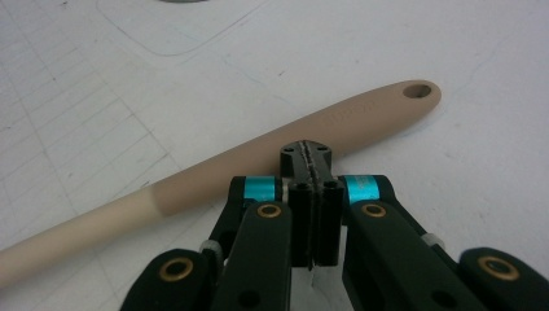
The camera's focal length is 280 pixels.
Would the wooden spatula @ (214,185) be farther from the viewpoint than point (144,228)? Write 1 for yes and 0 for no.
0
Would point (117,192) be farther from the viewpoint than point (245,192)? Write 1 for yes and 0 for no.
1
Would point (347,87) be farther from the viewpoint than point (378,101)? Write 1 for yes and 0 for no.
1
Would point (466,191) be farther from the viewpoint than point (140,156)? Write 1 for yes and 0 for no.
0
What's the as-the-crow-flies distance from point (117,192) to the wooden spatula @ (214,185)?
64 millimeters.
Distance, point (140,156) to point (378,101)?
111 millimeters.
